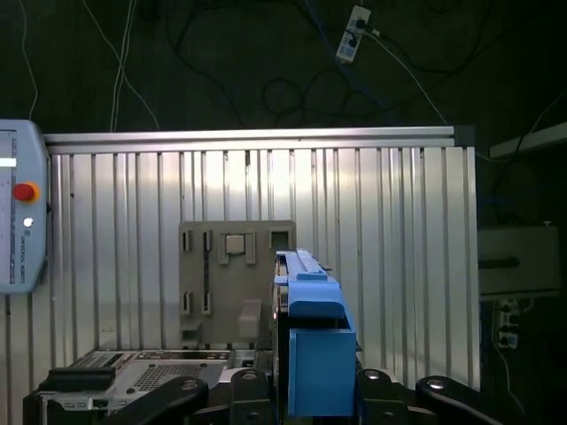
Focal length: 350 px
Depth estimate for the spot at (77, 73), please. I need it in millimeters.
1481
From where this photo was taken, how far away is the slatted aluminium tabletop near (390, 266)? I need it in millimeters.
639
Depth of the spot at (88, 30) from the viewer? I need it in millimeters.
1479
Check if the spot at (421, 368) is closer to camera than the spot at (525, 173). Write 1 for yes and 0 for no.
1
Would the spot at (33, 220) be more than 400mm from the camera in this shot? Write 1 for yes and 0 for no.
1
